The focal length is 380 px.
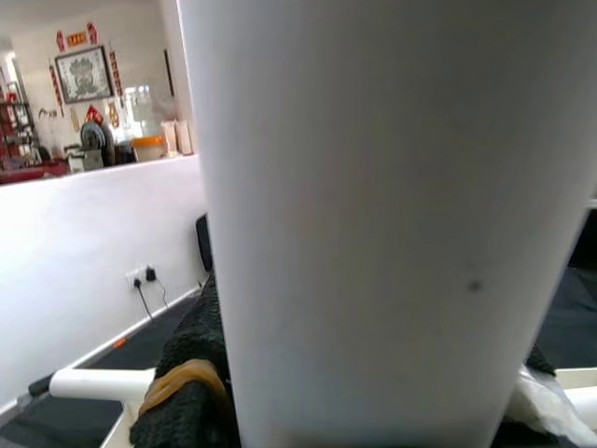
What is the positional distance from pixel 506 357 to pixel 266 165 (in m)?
0.05

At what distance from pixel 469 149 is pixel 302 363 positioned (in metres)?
0.04

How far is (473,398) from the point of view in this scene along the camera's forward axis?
0.06 metres

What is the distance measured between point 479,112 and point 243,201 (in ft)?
0.11

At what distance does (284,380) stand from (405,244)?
31 mm

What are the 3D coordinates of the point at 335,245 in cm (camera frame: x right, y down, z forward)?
(0.5, 0.3, 5.2)

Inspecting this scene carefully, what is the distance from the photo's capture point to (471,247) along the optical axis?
0.168 ft

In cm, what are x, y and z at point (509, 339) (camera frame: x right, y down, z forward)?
(3.4, 1.9, 6.1)

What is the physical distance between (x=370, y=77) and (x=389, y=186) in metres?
0.01

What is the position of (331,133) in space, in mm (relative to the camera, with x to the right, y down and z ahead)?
(4, -11, 48)

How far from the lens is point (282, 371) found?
62 millimetres

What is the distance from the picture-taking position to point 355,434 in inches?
2.55

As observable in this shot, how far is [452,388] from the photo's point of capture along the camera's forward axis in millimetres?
62

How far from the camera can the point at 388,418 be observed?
63mm

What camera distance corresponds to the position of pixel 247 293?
60mm

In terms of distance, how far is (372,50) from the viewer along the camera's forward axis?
45mm

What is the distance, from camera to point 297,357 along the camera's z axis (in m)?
0.06

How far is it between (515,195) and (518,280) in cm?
1.4
